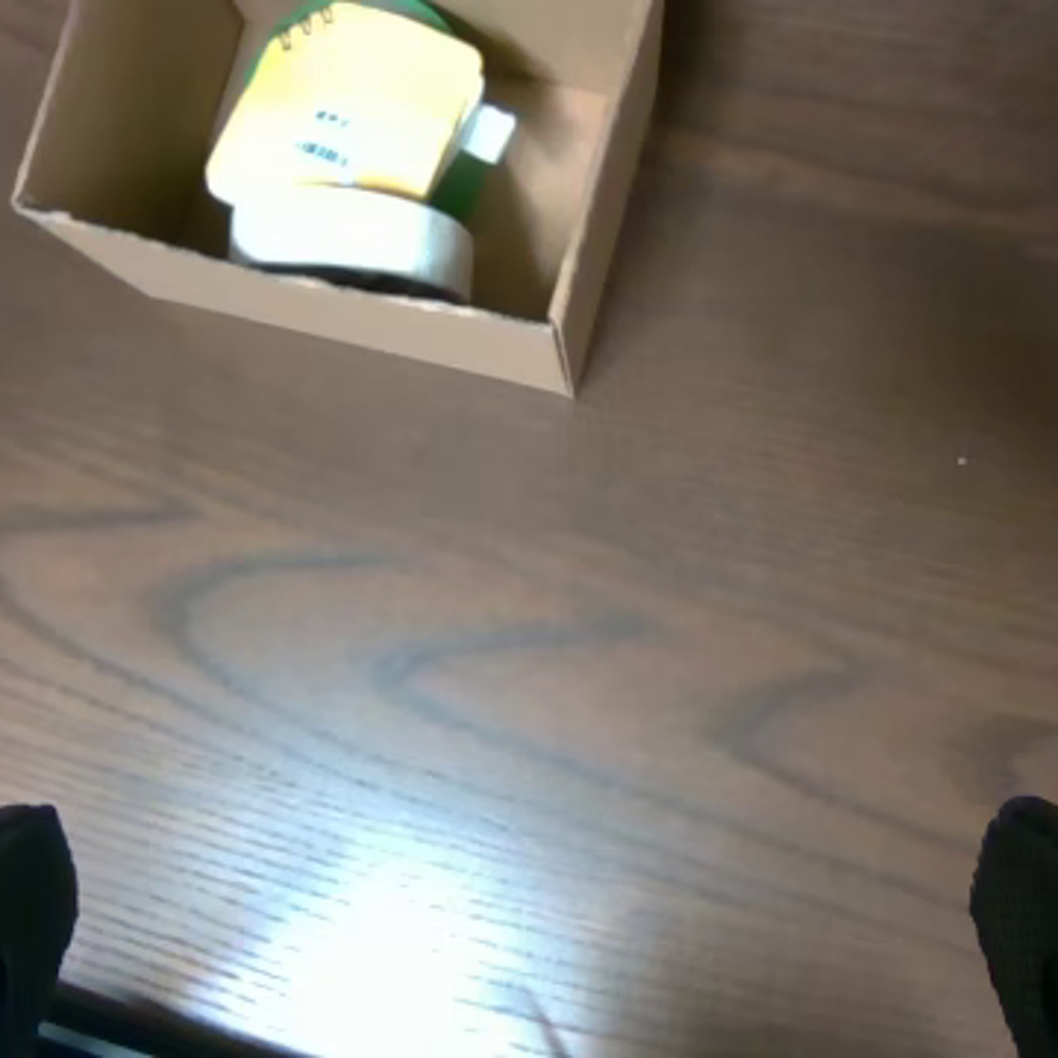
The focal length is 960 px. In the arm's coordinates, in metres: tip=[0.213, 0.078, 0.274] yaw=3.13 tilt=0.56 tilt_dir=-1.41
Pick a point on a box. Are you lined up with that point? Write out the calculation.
Box: pixel (157, 54)
Spot straight below the gripper: (595, 703)
Error right in the image: about -0.166 m
Error up in the image: about 0.246 m
Image right, in the arm's axes = (cos(yaw), sin(yaw)) = (cos(3.13), sin(3.13)) = (-1.000, 0.012)
Image up, in the arm's axes = (-sin(yaw), cos(yaw)) = (-0.012, -1.000)
Move = error right * image right + error up * image up = -0.166 * (-1.000, 0.012) + 0.246 * (-0.012, -1.000) = (0.163, -0.248) m
Target = tip + move = (0.213, 0.078) + (0.163, -0.248) = (0.376, -0.170) m
Distance to move = sqrt(0.163^2 + (-0.248)^2) = 0.297 m
Lined up (within 0.02 m)? 0.297 >= 0.02, so no
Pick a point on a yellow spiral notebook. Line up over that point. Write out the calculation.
Yellow spiral notebook: pixel (360, 101)
Spot straight below the gripper: (595, 703)
Error right in the image: about -0.072 m
Error up in the image: about 0.193 m
Image right, in the arm's axes = (cos(yaw), sin(yaw)) = (cos(3.13), sin(3.13)) = (-1.000, 0.012)
Image up, in the arm's axes = (-sin(yaw), cos(yaw)) = (-0.012, -1.000)
Move = error right * image right + error up * image up = -0.072 * (-1.000, 0.012) + 0.193 * (-0.012, -1.000) = (0.070, -0.194) m
Target = tip + move = (0.213, 0.078) + (0.070, -0.194) = (0.283, -0.116) m
Distance to move = sqrt(0.070^2 + (-0.194)^2) = 0.206 m
Lined up before the move (within 0.02 m)? 0.206 >= 0.02, so no
